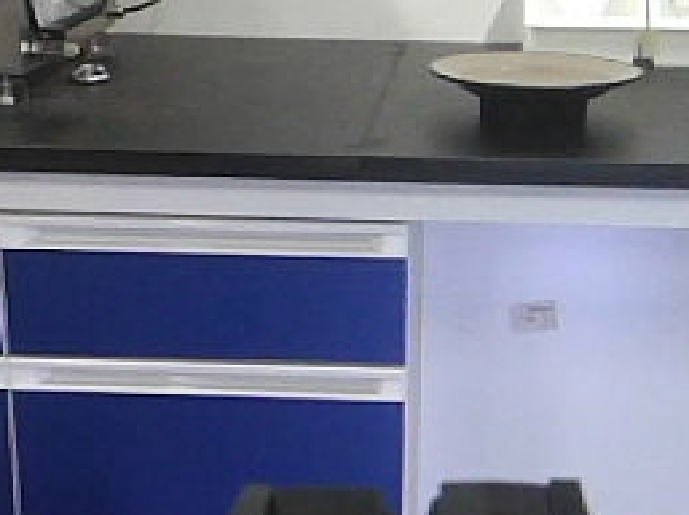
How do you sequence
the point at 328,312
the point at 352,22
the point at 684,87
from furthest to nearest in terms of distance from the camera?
the point at 352,22 → the point at 684,87 → the point at 328,312

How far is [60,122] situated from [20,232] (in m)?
0.13

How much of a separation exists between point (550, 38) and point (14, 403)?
2.619 feet

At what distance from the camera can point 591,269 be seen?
1.59 meters

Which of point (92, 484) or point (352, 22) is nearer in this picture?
point (92, 484)

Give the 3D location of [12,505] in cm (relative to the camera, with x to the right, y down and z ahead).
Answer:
(-32.9, 24.7, 134.6)

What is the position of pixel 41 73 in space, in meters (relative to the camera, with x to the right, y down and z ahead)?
(-0.350, -0.213, 1.556)

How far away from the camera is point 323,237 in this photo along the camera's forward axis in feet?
4.06

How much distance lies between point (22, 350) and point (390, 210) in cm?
38.5

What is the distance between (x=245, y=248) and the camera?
124.7cm

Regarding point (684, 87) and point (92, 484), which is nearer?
point (92, 484)

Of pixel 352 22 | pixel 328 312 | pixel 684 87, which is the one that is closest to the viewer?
pixel 328 312

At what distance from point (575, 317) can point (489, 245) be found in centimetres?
13.9

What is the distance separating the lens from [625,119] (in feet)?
4.41

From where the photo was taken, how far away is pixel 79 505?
4.385 feet

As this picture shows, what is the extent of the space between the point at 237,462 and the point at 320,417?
0.10 metres

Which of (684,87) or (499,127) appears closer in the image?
(499,127)

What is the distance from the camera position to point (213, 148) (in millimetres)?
1220

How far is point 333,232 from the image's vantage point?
1234mm

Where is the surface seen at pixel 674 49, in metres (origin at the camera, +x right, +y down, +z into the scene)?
(0.416, -0.263, 1.658)

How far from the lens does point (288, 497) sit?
4.25 inches

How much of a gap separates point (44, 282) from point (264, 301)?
0.21 meters

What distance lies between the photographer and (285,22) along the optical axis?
6.267ft
